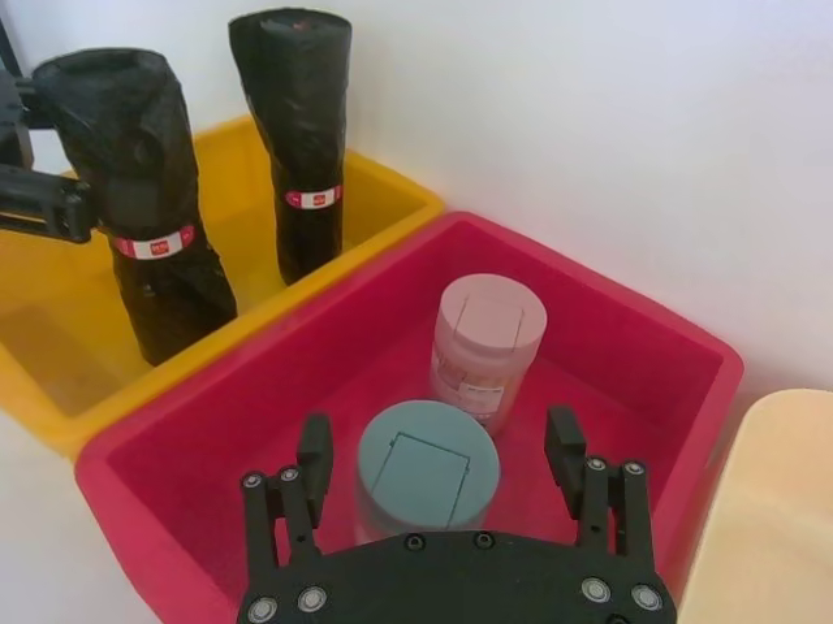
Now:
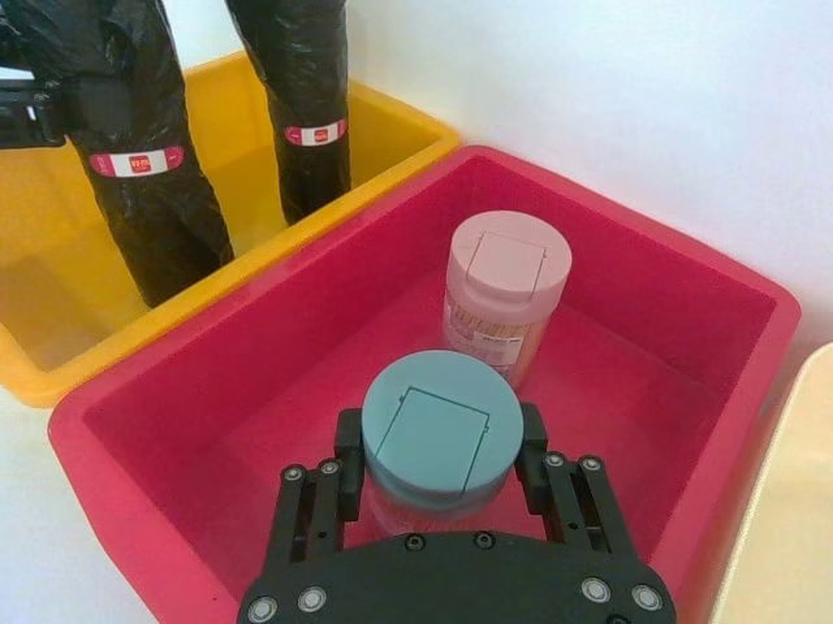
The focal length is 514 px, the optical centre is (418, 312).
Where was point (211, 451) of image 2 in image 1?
[211, 494]
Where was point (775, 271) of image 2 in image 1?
[722, 330]
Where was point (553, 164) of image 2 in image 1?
[529, 230]
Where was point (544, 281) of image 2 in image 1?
[523, 338]
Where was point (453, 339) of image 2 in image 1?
[440, 389]
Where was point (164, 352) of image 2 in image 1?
[180, 400]
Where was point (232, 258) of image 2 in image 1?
[234, 315]
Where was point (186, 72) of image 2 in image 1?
[195, 141]
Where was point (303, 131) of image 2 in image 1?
[303, 196]
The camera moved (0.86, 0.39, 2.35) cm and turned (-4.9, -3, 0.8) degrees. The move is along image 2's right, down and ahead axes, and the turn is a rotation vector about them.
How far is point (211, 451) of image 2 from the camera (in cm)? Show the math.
In image 1: (211, 494)
Lens distortion: small
Without the rotation = (211, 494) rotated by (4.9, 3, -0.8) degrees = (249, 445)
Shift in x = 249 - 211 = 38 px
Pixels from centre = 249 - 418 = -169 px
Depth = (focal length * move right - pixels from centre * move ahead) / shift = (514 * 0.86 - (-169) * 2.35) / 38 = (442.04 - (-397.15)) / 38 = 839.19 / 38 = 22.1 cm
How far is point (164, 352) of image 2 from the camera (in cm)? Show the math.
In image 1: (180, 400)
Lens distortion: small
Without the rotation = (180, 400) rotated by (4.9, 3, -0.8) degrees = (215, 357)
Shift in x = 215 - 164 = 51 px
Pixels from centre = 215 - 418 = -203 px
Depth = (focal length * move right - pixels from centre * move ahead) / shift = (514 * 0.86 - (-203) * 2.35) / 51 = (442.04 - (-477.05)) / 51 = 919.09 / 51 = 18.0 cm
